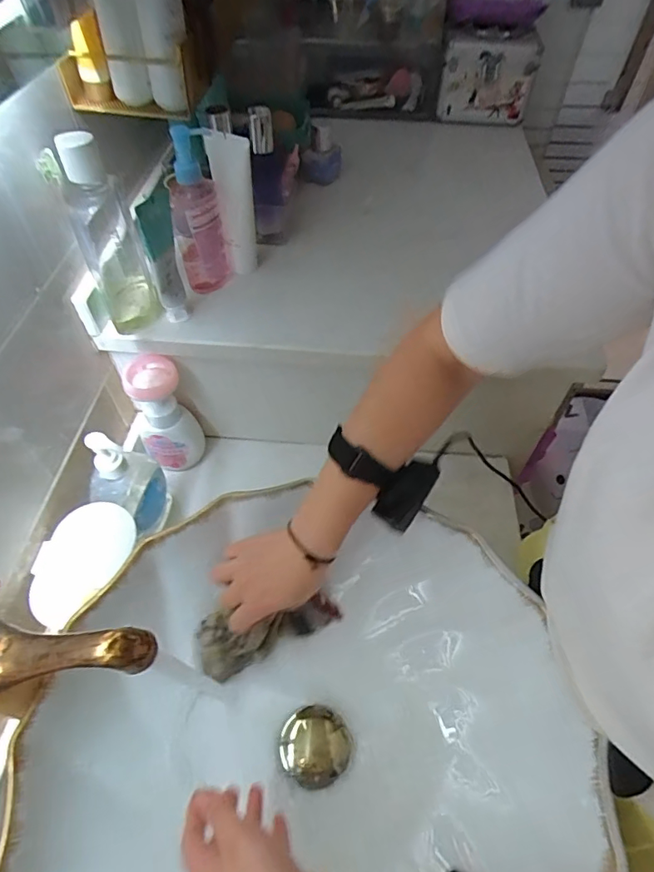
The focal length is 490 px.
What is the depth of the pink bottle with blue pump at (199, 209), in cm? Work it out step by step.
Edge pixels: (177, 123), (209, 293)
Actual span: about 19.9 cm
Apparent span = sqrt((209 - 177)^2 + (293 - 123)^2) = 173 px
Depth = focal length * actual span / apparent span = 490 * 19.9 / 173 = 56.4 cm
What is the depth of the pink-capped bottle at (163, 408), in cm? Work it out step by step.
Edge pixels: (139, 356), (186, 471)
Actual span: about 16.7 cm
Apparent span = sqrt((186 - 139)^2 + (471 - 356)^2) = 124 px
Depth = focal length * actual span / apparent span = 490 * 16.7 / 124 = 66.0 cm
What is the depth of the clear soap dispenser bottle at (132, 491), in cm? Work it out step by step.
Edge pixels: (83, 443), (170, 509)
Actual span: about 13.1 cm
Apparent span = sqrt((170 - 83)^2 + (509 - 443)^2) = 109 px
Depth = focal length * actual span / apparent span = 490 * 13.1 / 109 = 58.9 cm
